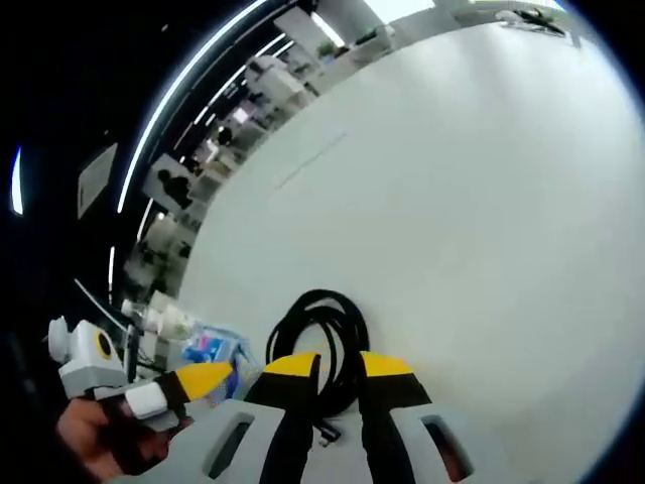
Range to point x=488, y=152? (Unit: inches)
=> Around 5.7 in
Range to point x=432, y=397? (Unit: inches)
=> Around 3.8 in
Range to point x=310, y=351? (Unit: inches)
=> Around 6.7 in
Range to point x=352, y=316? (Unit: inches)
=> Around 6.0 in
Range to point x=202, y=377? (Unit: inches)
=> Around 4.5 in
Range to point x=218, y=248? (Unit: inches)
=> Around 19.0 in
